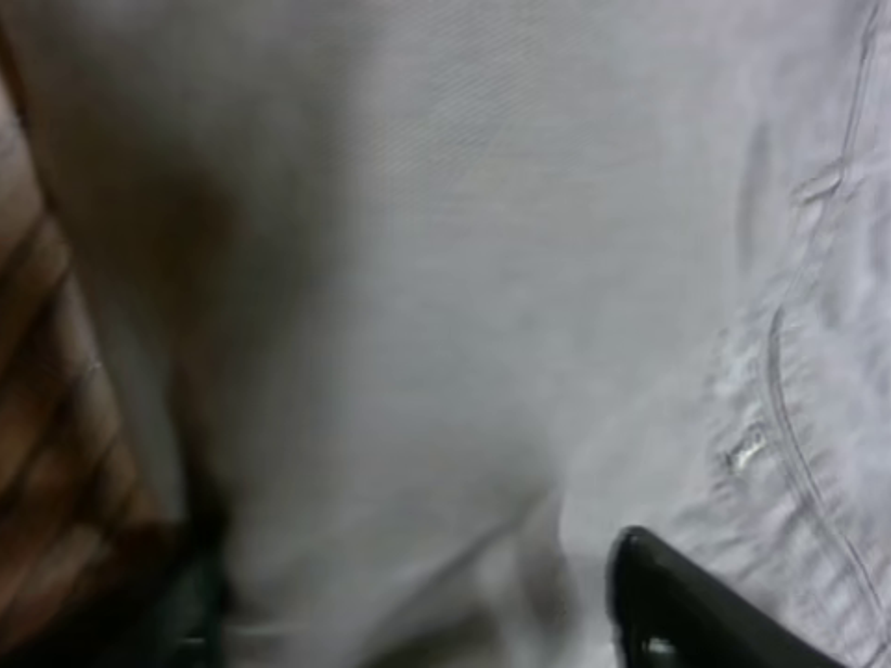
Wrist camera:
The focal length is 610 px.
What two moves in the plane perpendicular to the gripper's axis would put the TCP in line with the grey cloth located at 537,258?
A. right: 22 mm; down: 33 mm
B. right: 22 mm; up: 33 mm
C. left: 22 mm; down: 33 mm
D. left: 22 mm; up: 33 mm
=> B. right: 22 mm; up: 33 mm
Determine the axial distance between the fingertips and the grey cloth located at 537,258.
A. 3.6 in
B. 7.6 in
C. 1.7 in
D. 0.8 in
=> C. 1.7 in
